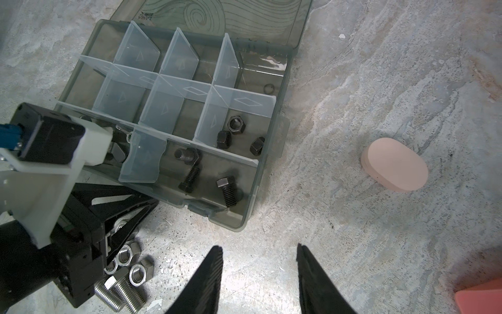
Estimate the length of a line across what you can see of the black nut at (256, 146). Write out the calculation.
Physical span ≈ 2.1 cm
Edges: (254, 155), (259, 137)
Span in pixels = √((259 − 254)² + (155 − 137)²) = 19 px
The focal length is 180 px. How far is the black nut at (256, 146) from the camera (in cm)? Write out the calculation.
Distance = focal length × physical span / span in pixels = 180 × 2.1 / 19 = 19.9 cm
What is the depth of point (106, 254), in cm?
16.2
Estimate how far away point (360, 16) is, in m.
0.249
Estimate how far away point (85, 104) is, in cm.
26.8
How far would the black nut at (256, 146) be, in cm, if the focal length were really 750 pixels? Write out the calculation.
Distance = focal length × physical span / span in pixels = 750 × 2.1 / 19 = 82.9 cm
